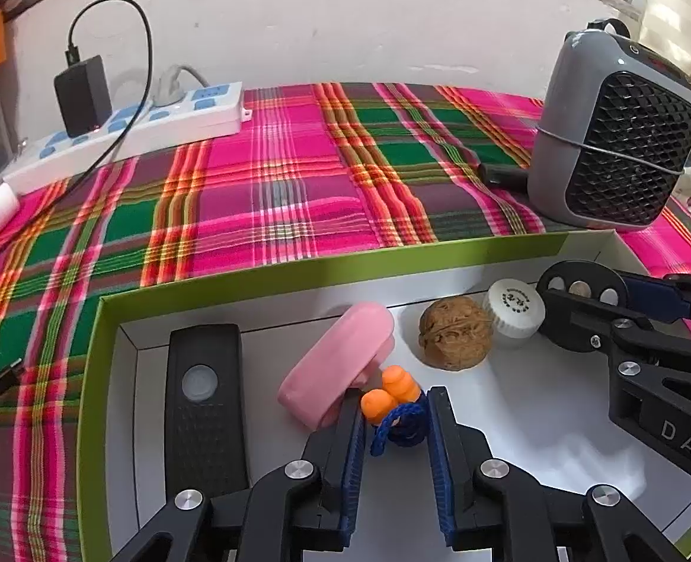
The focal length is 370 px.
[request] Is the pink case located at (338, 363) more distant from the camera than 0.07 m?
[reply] Yes.
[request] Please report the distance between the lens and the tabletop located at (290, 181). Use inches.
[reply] 9 in.
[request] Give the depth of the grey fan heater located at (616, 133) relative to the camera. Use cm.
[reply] 15 cm.
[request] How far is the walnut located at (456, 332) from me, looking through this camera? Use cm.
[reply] 12 cm.
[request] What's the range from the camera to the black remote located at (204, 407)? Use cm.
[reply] 10 cm.
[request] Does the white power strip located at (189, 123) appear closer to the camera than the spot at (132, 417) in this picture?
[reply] No.
